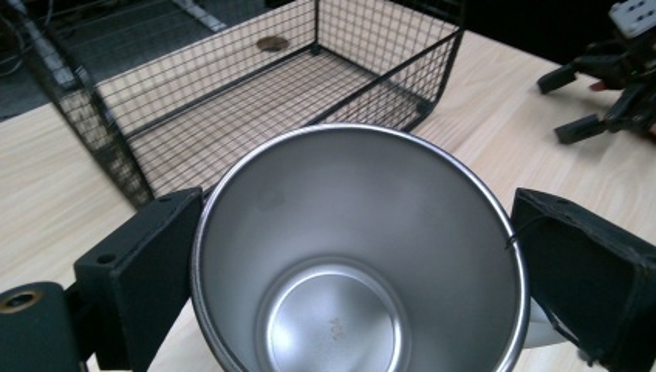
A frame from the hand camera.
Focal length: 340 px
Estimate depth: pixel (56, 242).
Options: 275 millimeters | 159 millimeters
275 millimeters
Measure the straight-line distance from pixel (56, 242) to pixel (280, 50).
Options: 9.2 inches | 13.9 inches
13.9 inches
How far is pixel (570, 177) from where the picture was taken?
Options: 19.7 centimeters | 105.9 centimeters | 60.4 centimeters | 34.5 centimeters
34.5 centimeters
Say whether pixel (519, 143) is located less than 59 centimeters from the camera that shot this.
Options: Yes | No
Yes
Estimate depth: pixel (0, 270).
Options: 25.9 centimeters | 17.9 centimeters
25.9 centimeters
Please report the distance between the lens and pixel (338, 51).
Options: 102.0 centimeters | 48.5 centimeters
48.5 centimeters
